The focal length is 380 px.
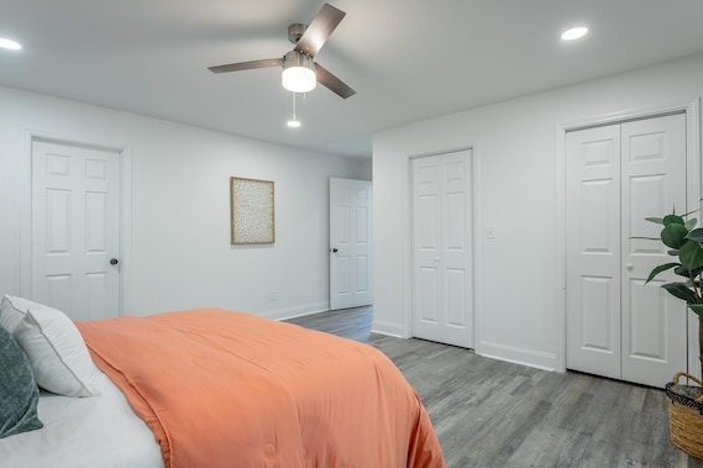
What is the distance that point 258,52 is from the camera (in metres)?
2.60

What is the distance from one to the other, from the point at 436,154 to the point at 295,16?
89.6 inches

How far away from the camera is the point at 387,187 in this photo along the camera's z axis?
443 centimetres

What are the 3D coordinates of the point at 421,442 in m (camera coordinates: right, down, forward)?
(0.30, 0.90, 1.61)

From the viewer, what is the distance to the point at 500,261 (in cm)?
357

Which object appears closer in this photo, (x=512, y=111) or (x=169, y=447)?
(x=169, y=447)

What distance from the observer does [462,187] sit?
3.89 metres

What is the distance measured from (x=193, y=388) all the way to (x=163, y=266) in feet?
10.5

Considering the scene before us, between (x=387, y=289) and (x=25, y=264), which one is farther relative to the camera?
(x=387, y=289)

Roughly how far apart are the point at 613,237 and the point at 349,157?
3.98m

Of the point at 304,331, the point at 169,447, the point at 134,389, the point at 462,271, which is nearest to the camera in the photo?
the point at 169,447

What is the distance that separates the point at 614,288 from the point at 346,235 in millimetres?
3619

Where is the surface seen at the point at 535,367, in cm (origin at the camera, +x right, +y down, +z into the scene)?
(161, 117, 330)

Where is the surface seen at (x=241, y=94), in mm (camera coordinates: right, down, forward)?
(-962, -1215, 3334)

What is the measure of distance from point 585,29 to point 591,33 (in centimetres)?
9

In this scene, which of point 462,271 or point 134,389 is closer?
point 134,389

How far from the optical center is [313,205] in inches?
219

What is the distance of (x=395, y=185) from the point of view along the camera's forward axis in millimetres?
4341

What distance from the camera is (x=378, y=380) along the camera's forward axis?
1562mm

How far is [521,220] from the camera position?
3.45 m

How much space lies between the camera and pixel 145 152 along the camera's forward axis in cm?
391

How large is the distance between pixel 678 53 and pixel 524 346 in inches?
97.2

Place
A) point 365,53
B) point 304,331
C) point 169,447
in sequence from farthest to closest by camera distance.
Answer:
point 365,53 > point 304,331 > point 169,447
